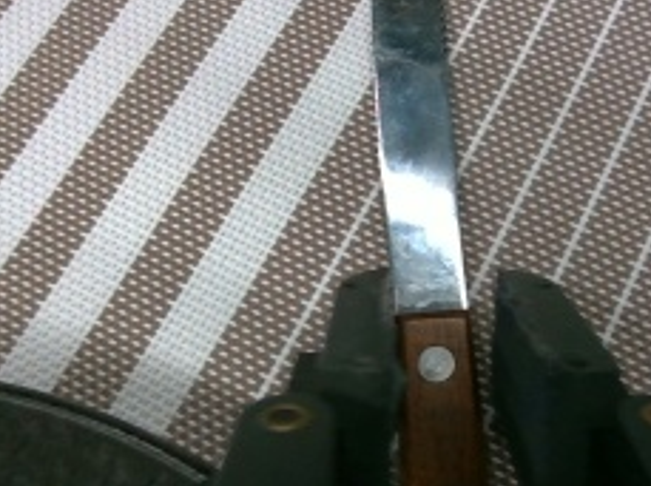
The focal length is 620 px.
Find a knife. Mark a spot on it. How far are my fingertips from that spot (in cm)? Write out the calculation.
Where the fingertips would meet: at (440, 319), depth ≈ 11.2 cm
Knife: at (444, 470), depth ≈ 8.3 cm
Forward = object depth - fingertip depth = 8.3 - 11.2 = -2.9 cm
Right of the fingertips ≈ -0.2 cm
Down from the fingertips ≈ 1.9 cm
Distance = √(forward² + right² + down²) = √((-2.9)² + (-0.2)² + 1.9²) = 3.5 cm
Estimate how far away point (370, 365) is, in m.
0.074
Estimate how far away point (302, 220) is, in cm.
11.9
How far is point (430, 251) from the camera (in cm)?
9.6
